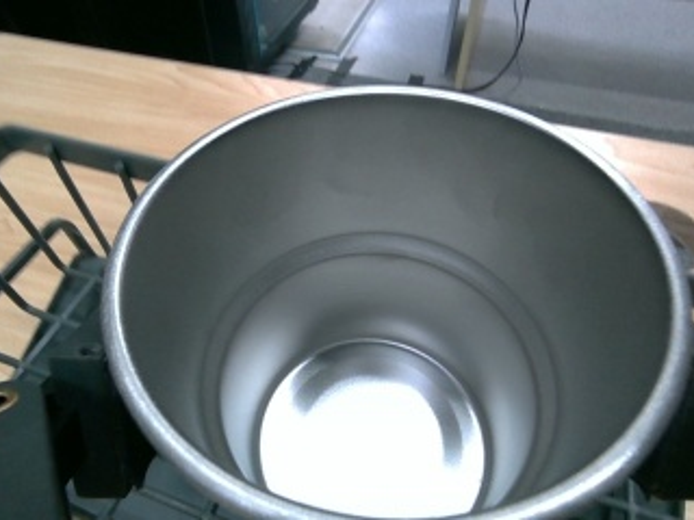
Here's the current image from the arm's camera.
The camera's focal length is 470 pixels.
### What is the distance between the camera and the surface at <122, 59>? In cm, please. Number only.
38.0

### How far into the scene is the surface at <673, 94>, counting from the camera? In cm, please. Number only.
155.5

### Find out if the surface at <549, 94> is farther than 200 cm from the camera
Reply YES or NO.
NO

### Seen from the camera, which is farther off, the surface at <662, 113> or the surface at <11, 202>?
surface at <662, 113>

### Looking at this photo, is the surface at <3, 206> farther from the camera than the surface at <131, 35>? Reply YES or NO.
NO

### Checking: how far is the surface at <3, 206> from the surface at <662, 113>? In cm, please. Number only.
175.1

